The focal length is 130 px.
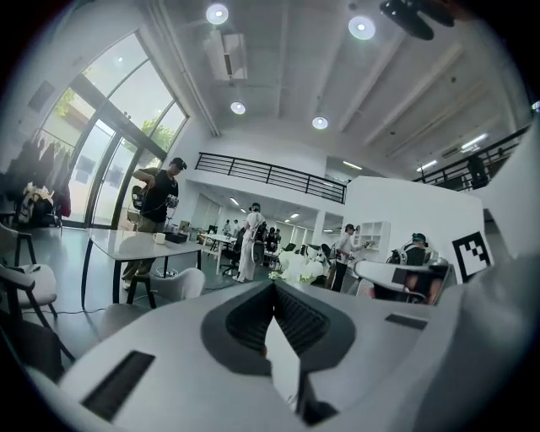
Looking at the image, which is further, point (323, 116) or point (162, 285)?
point (323, 116)

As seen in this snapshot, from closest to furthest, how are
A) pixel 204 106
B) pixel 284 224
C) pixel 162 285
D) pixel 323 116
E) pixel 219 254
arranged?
1. pixel 162 285
2. pixel 219 254
3. pixel 204 106
4. pixel 323 116
5. pixel 284 224

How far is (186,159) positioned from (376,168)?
797.7 centimetres

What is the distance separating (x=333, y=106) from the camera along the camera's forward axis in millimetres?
3670

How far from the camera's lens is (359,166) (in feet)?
15.277

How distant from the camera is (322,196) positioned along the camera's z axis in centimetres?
456.6

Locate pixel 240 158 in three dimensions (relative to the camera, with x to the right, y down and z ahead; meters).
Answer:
(-1.160, -2.244, 4.565)

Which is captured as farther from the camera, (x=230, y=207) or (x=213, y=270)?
(x=230, y=207)

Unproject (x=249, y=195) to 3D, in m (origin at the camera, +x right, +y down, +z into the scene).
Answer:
(-0.766, -0.779, 4.572)

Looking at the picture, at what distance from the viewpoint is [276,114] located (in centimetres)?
449.3

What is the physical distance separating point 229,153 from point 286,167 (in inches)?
91.64

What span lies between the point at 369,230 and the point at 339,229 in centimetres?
319.1

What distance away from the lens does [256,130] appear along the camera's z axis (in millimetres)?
4747

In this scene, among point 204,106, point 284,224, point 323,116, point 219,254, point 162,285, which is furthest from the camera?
point 284,224

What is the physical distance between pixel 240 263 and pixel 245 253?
0.224m

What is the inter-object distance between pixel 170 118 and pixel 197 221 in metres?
4.531

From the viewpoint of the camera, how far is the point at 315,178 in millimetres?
4558

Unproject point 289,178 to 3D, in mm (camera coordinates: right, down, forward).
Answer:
(714, -1402, 4530)

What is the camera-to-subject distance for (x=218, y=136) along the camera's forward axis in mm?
4839

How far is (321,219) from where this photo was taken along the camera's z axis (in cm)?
416.7

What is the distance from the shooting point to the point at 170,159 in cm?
333.7

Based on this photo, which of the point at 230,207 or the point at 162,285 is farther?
the point at 230,207

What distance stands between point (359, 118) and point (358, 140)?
110.7 cm
